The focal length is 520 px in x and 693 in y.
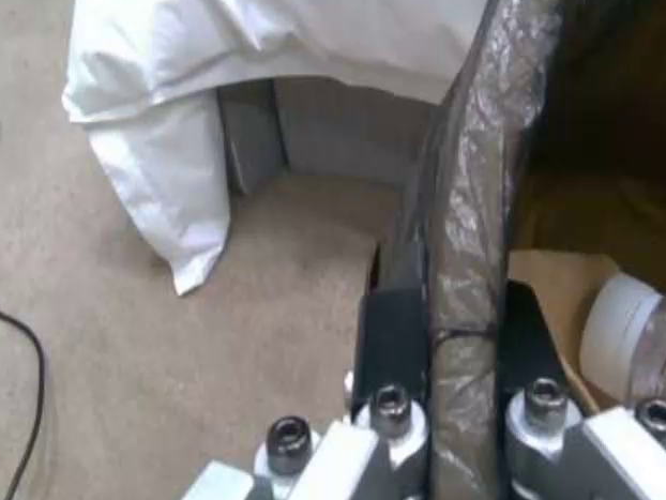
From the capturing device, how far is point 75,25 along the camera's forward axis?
0.66m

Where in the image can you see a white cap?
[618, 338]

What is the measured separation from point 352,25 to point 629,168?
1.337ft

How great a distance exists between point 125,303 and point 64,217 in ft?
0.67

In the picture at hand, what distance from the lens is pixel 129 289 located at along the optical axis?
79.1cm

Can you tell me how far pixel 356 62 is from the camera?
0.63 meters

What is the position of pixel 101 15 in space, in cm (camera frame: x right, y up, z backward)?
(-26.3, 20.2, -63.0)

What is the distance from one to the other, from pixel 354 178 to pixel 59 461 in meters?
0.51

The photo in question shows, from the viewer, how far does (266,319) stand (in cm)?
73.9

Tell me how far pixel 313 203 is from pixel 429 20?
365 millimetres

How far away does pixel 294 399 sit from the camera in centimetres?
66.5

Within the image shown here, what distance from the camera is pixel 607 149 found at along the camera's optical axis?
0.773ft

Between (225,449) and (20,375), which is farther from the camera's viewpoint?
(20,375)

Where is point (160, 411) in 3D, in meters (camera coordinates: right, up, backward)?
(-0.212, -0.150, -0.671)

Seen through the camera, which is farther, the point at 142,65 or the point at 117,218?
the point at 117,218

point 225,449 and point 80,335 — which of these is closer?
point 225,449

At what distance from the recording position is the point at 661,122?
0.718ft

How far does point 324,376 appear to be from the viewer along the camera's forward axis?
682 mm
